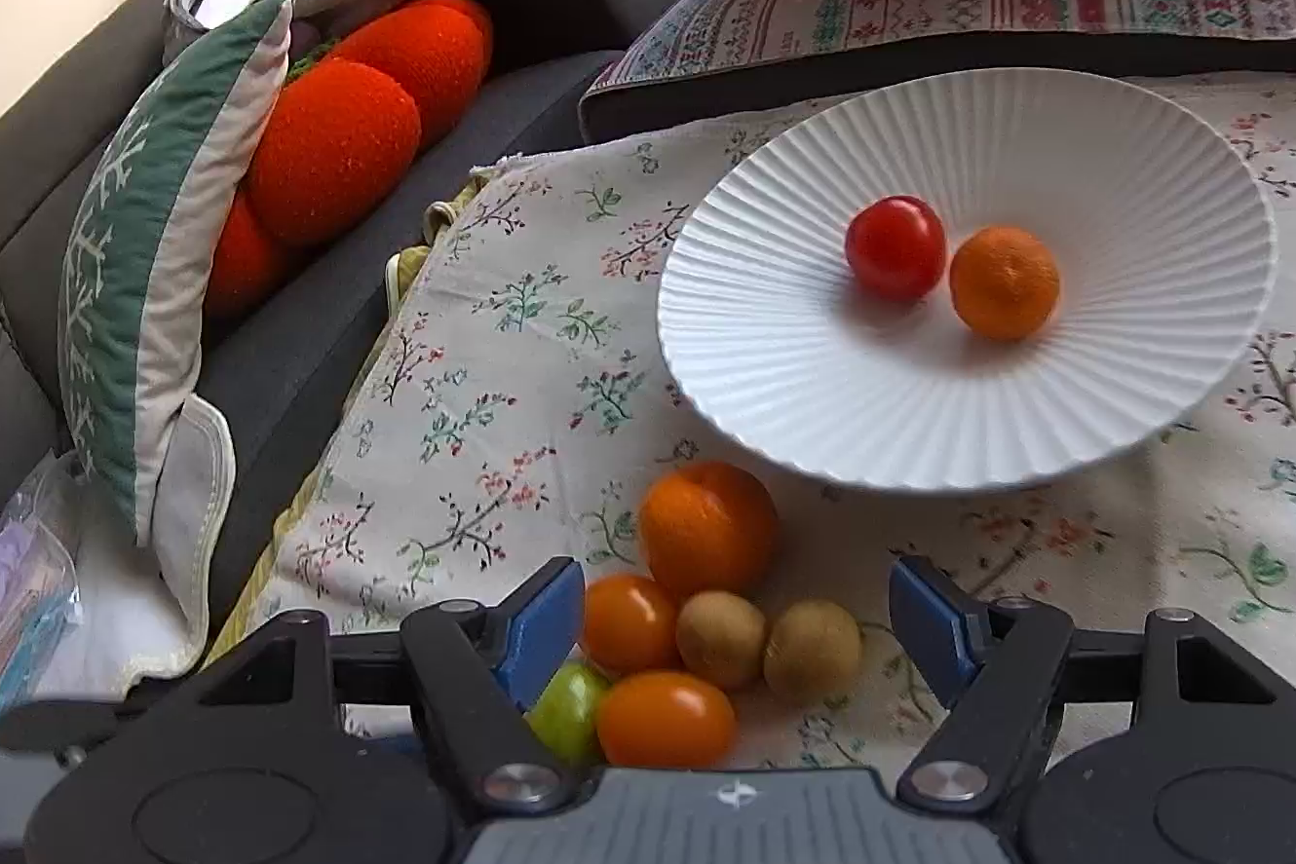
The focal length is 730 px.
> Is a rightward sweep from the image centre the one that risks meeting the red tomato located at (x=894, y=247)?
yes
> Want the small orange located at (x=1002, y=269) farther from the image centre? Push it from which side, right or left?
left
